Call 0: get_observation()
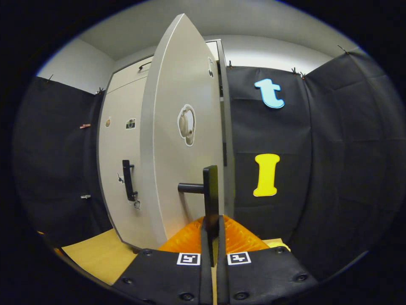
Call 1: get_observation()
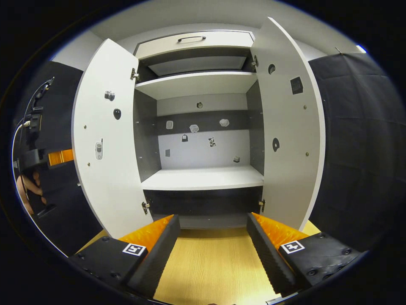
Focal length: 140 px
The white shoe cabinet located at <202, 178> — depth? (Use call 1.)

22.4 inches.

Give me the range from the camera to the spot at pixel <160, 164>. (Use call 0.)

5.0 inches.

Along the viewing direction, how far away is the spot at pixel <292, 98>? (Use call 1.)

8.9 inches.

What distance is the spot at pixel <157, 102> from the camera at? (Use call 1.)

27.7 inches.

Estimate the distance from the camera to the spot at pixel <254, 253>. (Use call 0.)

2.3 inches.

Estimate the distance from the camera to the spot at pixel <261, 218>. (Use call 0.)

29.4 inches.

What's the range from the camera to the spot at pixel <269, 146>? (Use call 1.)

15.5 inches.

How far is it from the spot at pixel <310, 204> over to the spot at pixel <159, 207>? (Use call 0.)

39.0 inches.

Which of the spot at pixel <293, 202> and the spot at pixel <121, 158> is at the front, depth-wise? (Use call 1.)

The spot at pixel <293, 202>.

